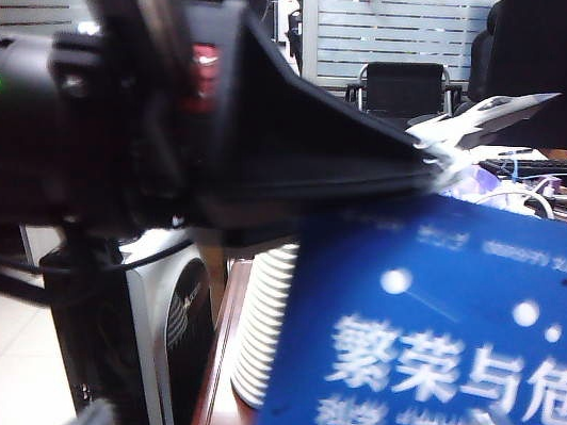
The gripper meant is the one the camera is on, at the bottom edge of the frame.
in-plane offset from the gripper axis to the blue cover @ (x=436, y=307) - right 0.04m; down 0.02m
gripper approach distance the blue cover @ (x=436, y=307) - 0.06m
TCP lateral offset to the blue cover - right 0.04m
